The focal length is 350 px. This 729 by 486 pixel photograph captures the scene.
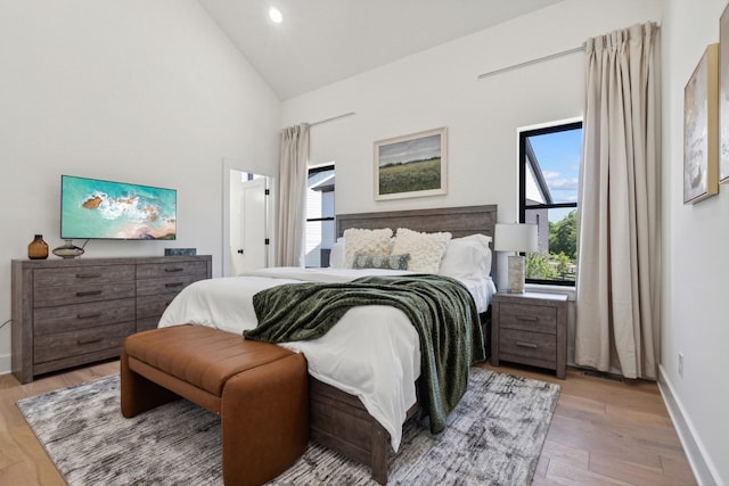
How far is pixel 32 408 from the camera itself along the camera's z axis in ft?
7.08

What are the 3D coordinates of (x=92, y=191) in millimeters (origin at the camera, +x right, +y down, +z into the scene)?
(-2422, -457, 3125)

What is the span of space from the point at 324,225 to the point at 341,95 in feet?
5.72

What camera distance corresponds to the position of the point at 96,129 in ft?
10.7

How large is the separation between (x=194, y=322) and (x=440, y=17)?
350 cm

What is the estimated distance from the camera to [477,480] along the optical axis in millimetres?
1496

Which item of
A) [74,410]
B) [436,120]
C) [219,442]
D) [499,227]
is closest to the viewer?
[219,442]

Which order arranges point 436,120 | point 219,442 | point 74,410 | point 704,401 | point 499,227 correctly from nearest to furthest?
point 704,401, point 219,442, point 74,410, point 499,227, point 436,120

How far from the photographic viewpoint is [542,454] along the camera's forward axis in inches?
66.8

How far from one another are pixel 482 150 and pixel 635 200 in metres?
1.33

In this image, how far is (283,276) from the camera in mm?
2658

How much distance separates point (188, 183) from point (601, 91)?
13.5ft

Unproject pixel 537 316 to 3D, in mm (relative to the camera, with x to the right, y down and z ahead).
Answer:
(1334, 572, 2709)

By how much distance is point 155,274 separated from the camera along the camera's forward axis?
3.33 metres

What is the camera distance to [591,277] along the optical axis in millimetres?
2732

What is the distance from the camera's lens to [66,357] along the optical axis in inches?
110

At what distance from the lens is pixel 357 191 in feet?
14.2

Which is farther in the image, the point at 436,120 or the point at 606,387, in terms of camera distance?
the point at 436,120

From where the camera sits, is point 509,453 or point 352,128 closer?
point 509,453

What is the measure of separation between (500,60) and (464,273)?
2.07 meters

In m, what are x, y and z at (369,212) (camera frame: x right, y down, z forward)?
(0.06, -0.37, 4.19)

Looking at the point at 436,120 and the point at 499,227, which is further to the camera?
the point at 436,120

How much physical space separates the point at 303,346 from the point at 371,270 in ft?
4.36
